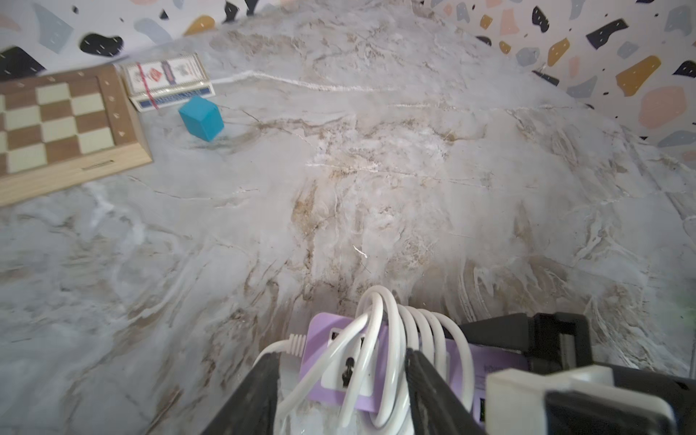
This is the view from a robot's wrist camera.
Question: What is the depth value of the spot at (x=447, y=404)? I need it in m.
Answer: 0.066 metres

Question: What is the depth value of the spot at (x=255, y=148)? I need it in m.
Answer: 0.290 metres

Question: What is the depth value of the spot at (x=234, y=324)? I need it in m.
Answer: 0.205 metres

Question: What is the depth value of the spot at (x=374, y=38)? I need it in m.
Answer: 0.433 metres

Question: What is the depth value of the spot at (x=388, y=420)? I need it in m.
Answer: 0.139 metres

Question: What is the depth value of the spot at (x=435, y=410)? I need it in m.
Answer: 0.065 metres

